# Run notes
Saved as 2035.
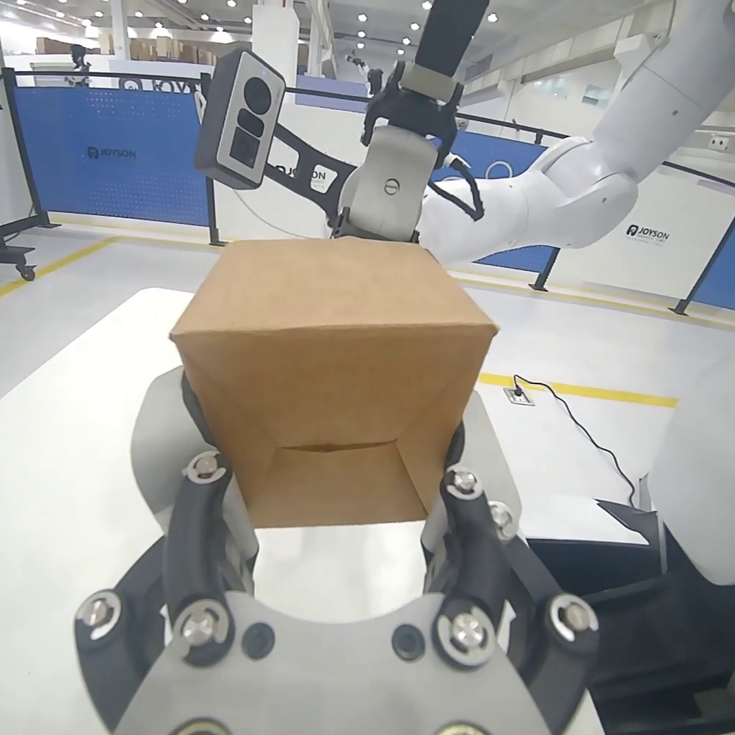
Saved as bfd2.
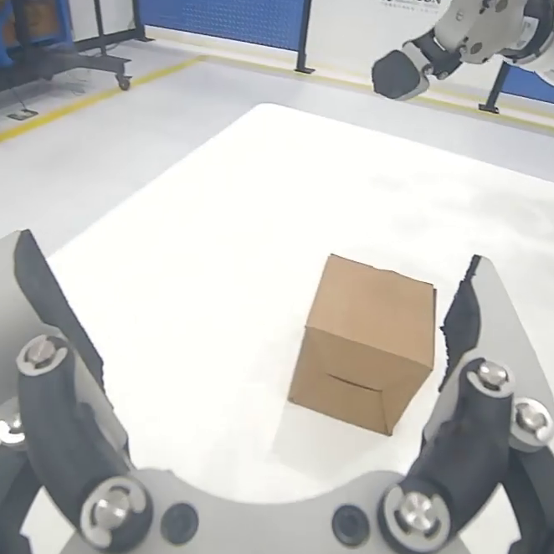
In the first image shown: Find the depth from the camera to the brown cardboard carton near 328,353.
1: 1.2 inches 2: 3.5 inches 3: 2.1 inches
2

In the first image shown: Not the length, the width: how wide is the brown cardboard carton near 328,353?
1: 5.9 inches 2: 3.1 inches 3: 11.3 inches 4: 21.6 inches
2

